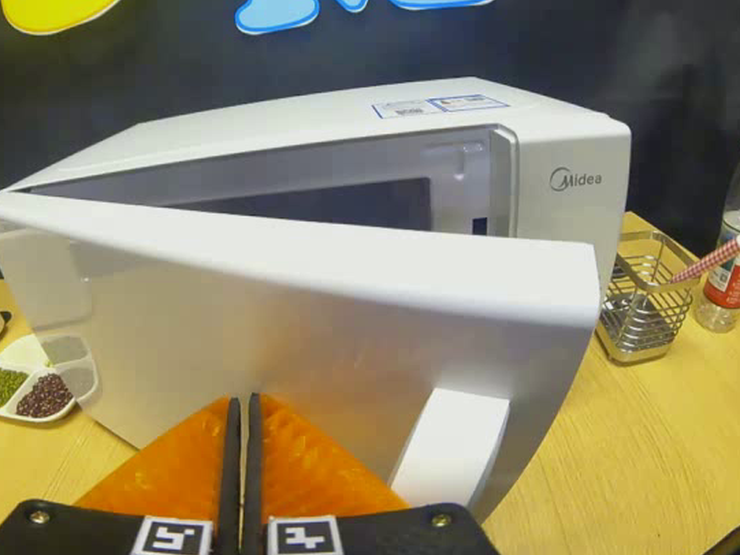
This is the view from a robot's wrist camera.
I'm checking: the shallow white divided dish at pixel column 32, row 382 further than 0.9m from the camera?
Nope.
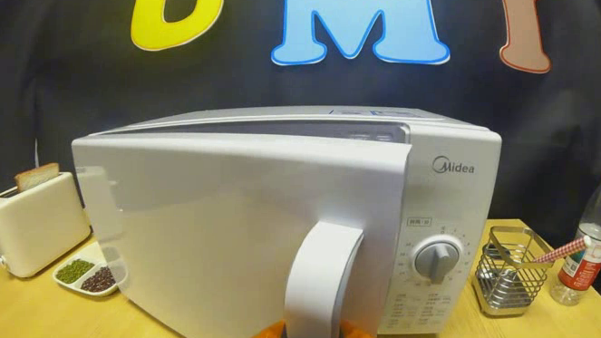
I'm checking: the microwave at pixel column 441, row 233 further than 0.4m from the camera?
Nope.
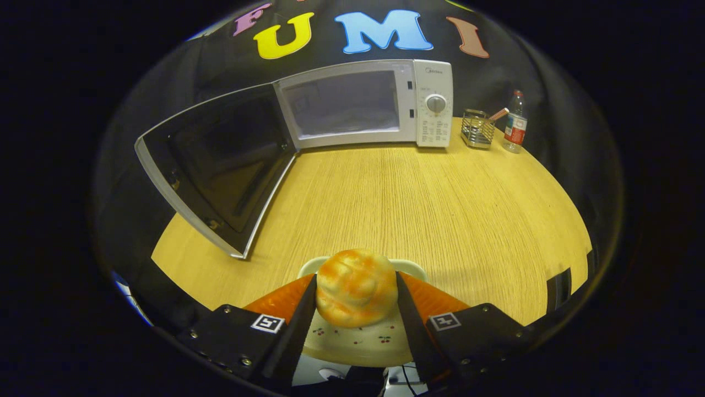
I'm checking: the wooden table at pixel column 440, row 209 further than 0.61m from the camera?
Nope.
